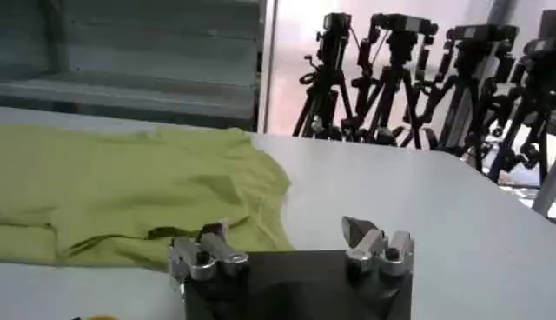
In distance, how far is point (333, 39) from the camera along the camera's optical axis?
3.347 ft

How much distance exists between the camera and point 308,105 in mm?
1241

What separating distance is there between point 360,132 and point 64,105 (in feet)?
4.309

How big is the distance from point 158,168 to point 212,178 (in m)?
0.088

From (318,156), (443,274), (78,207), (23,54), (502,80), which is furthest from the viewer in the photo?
(23,54)

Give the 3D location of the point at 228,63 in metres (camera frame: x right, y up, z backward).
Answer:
(-0.231, 0.450, -1.263)

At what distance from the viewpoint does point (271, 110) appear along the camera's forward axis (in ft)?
4.617

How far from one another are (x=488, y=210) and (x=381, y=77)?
86.4 cm

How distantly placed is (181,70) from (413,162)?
111.8cm

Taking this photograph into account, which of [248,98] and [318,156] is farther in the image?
[248,98]

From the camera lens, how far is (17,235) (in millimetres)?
237

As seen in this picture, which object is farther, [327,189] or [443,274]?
[327,189]

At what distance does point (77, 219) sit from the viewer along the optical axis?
0.859ft

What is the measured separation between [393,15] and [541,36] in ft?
3.248

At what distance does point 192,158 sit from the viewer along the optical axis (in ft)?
1.352

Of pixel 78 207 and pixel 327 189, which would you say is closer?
pixel 78 207

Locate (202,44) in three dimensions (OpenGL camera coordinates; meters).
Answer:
(-0.340, 0.520, -1.237)

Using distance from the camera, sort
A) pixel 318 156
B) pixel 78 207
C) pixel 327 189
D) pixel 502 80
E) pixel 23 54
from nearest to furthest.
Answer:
pixel 78 207 < pixel 327 189 < pixel 318 156 < pixel 502 80 < pixel 23 54

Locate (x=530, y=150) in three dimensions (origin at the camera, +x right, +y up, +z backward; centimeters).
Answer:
(92.7, 5.8, -106.0)

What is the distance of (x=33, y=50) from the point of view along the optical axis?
1133 millimetres

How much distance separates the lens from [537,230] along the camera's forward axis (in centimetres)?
32.9

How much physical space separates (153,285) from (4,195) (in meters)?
0.211

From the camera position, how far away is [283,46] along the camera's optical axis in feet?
4.289
